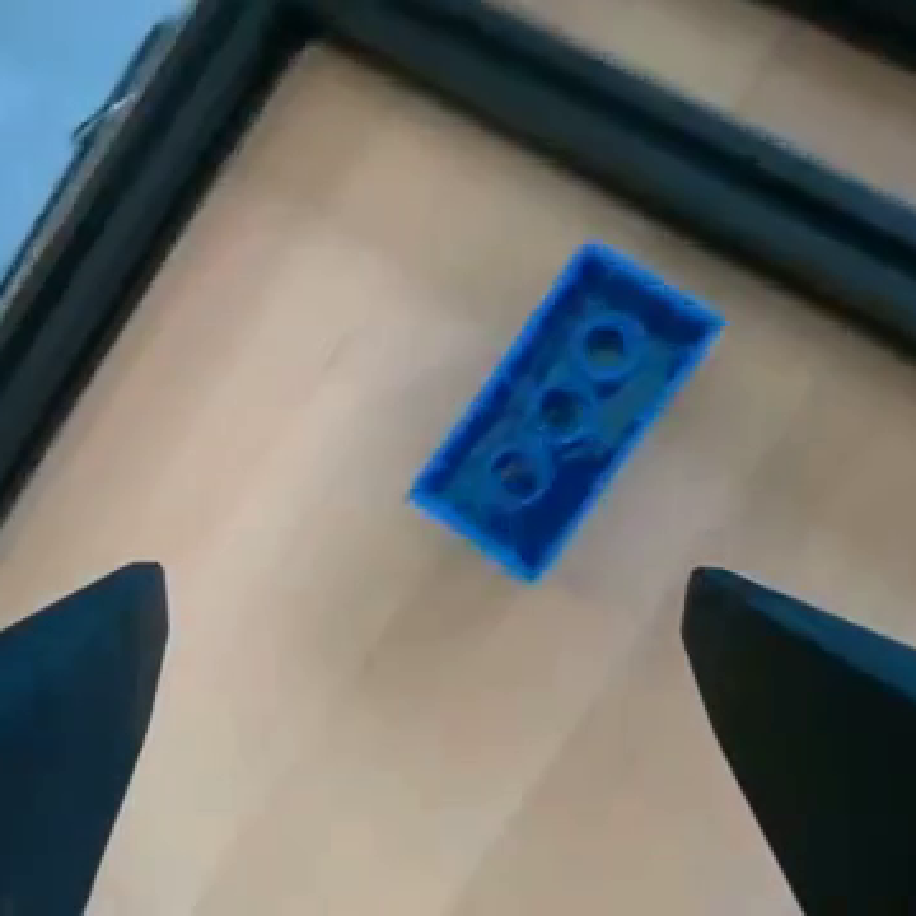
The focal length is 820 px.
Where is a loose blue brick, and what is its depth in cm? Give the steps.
Position in the image: (568, 405)
Endpoints: (471, 541), (658, 278)
Size in pixels = √((658 − 471)² + (541 − 278)²) = 323 px
Physical size ≈ 6.5 cm
Distance from the camera = focal length × physical size ÷ size in pixels = 820 × 6.5 ÷ 323 = 16.5 cm
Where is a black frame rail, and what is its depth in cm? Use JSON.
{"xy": [614, 141], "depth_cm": 18.7}
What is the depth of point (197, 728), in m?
0.21
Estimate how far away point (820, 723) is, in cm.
7.9
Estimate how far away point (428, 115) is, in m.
0.21
